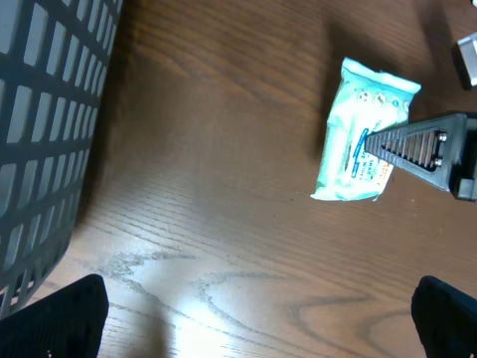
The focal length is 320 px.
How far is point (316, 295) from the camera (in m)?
0.39
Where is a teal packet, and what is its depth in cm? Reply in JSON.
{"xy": [373, 98], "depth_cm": 28.9}
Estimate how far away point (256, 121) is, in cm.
34.9
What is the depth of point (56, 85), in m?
0.18
